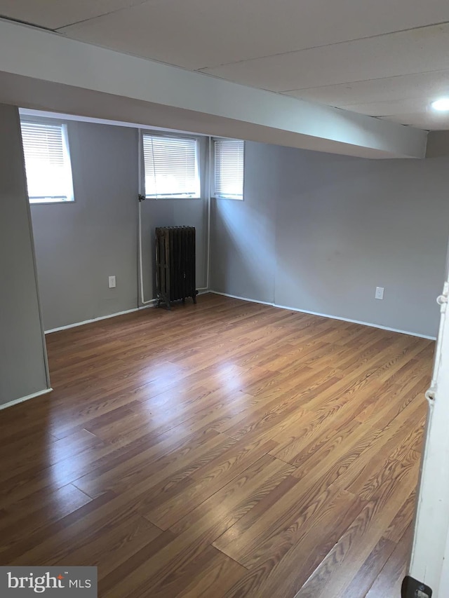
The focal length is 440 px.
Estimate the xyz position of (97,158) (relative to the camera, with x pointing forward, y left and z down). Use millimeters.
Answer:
(4309, 1230, -1363)

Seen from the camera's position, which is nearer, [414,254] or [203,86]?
[203,86]

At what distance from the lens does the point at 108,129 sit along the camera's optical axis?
4344mm

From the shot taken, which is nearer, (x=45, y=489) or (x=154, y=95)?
(x=154, y=95)

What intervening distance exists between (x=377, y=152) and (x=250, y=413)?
212 cm

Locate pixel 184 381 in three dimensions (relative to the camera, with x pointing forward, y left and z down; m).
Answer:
(3.25, 0.30, 0.60)

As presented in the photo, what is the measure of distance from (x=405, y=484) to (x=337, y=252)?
2.78m

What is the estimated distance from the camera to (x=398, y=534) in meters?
1.87

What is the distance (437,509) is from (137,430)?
2188 millimetres

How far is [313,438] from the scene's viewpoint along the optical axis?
8.39 ft

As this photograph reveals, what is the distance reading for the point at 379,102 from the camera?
7.72 ft

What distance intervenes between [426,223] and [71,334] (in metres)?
3.42

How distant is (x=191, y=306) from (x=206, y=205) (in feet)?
4.24

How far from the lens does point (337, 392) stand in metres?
3.11

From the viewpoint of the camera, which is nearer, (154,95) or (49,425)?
(154,95)

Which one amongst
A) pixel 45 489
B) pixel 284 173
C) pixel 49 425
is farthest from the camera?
pixel 284 173

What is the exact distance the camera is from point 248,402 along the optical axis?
2.95 metres

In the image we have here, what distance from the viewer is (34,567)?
5.52ft

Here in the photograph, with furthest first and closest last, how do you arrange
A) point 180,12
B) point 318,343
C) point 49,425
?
1. point 318,343
2. point 49,425
3. point 180,12

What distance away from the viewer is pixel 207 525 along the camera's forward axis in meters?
1.90

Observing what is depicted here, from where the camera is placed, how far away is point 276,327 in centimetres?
448

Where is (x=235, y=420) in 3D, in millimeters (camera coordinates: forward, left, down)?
(2725, -67, 750)

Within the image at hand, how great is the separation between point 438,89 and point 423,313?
8.41ft
